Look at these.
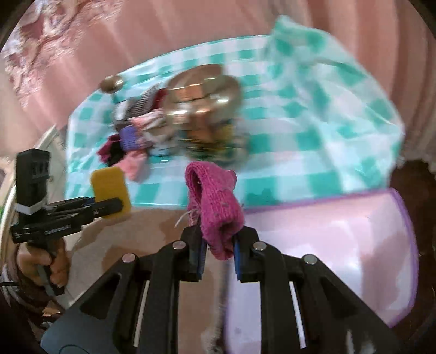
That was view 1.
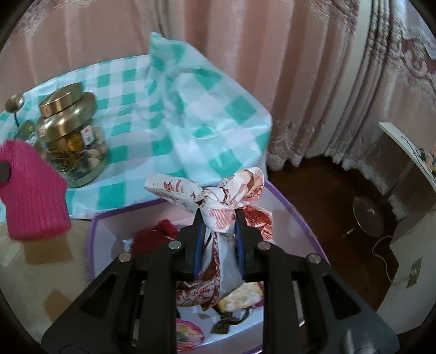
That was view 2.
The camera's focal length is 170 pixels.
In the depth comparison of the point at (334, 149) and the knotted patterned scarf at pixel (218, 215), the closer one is the knotted patterned scarf at pixel (218, 215).
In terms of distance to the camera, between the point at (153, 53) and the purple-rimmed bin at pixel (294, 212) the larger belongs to the point at (153, 53).
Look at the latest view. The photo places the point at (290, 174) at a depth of 1221 millimetres.
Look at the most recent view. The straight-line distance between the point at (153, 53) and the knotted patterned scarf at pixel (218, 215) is 510 millimetres.
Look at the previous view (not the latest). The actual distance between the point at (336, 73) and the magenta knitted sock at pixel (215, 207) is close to 374 millimetres.
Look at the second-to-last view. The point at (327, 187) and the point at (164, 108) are 287 millimetres apart.
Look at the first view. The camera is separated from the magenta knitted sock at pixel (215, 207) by 74 millimetres.
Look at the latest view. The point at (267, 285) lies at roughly 53 millimetres from the camera.
